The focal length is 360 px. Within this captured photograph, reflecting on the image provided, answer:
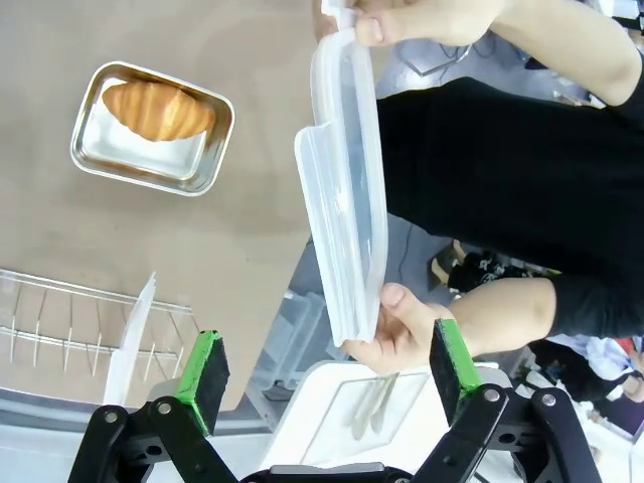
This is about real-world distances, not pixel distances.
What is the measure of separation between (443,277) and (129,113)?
7.899ft

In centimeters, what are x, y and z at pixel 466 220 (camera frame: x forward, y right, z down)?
(63.6, 26.4, -5.2)

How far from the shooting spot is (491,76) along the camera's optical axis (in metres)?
2.046

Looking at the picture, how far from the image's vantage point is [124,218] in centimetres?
43.0

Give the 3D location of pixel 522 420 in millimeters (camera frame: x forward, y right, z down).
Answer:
(83, 56, 48)

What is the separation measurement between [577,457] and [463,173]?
0.608m

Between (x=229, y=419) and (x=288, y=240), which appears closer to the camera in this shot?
(x=288, y=240)

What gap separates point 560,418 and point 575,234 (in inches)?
20.07

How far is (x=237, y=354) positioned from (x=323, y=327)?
1.379m

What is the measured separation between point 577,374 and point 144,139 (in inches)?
106.94

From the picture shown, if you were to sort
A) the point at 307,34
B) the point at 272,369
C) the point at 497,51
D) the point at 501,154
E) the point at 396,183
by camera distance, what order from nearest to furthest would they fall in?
the point at 307,34
the point at 501,154
the point at 396,183
the point at 272,369
the point at 497,51

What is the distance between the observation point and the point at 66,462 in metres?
1.104

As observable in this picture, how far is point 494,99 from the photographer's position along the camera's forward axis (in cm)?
57.6

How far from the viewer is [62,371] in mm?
433

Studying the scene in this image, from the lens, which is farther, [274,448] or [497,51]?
[497,51]

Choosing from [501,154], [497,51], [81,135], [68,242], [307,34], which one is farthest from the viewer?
[497,51]

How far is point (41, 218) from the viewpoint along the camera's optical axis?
362 millimetres

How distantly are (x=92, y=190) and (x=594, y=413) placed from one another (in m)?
3.497

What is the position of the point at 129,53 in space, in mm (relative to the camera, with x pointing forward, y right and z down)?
(356, -234, -237)

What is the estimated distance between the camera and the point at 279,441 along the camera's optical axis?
77.6cm

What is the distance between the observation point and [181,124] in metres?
0.398

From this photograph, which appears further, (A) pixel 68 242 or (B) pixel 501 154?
(B) pixel 501 154

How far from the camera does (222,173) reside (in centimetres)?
48.9
